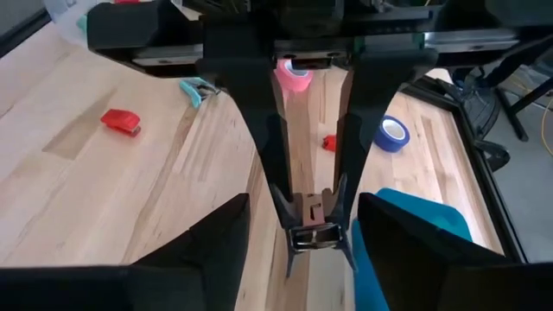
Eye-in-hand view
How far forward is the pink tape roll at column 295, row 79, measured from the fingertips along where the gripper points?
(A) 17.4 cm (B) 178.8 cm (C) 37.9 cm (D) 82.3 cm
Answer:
(C) 37.9 cm
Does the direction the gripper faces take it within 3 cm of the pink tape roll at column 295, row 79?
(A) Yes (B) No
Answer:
(A) Yes
